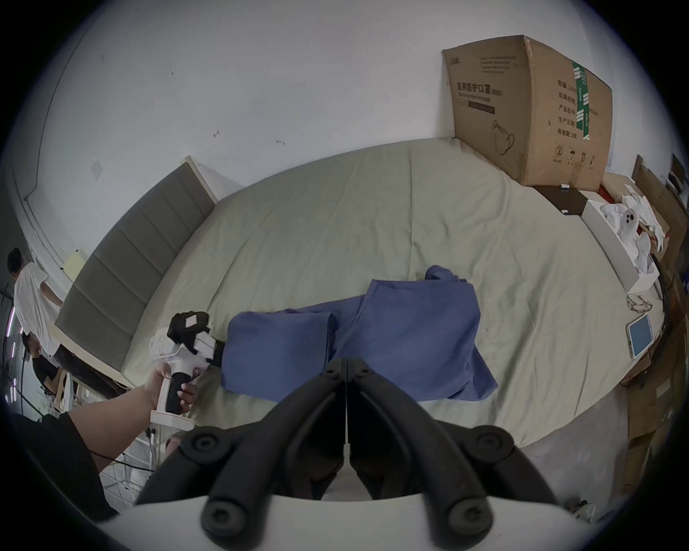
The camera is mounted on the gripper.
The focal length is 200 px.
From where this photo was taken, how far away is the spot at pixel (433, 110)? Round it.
29 inches
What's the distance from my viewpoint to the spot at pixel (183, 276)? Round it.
24 inches
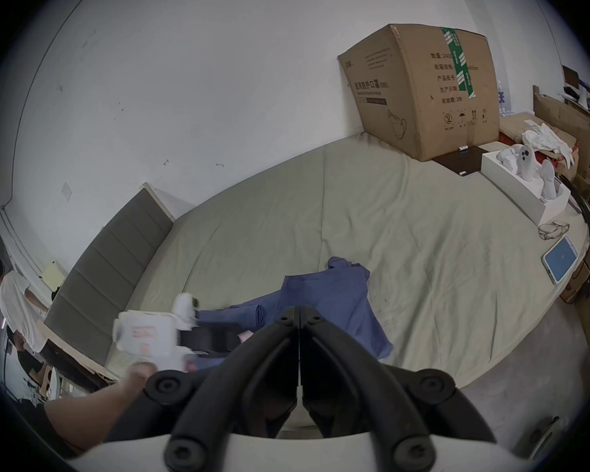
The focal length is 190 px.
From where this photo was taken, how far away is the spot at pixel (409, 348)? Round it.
9 inches
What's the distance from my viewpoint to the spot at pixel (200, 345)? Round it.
7 inches
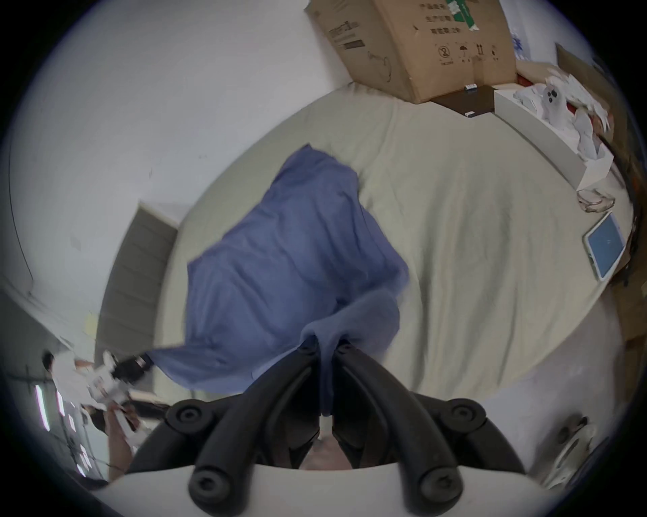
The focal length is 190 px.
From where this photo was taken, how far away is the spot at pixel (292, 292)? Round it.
13 inches
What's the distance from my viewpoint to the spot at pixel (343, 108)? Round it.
22 inches
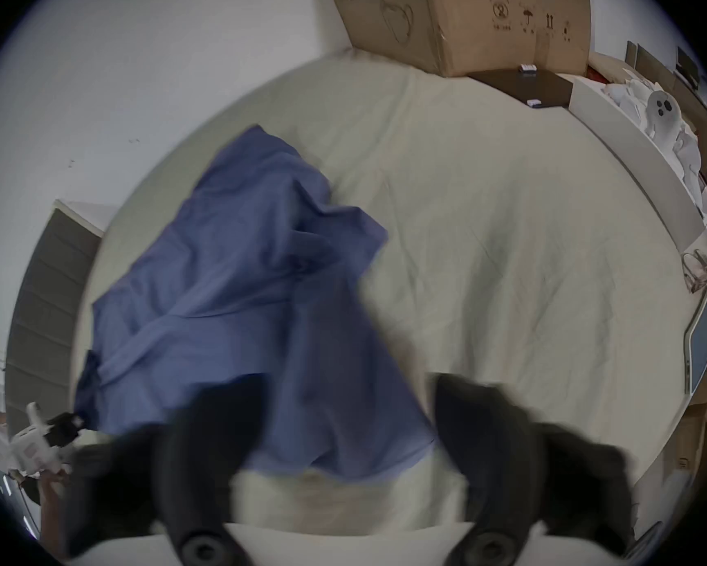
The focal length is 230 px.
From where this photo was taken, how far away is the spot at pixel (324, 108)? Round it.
12 inches
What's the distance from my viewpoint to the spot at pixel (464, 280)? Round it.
6 inches
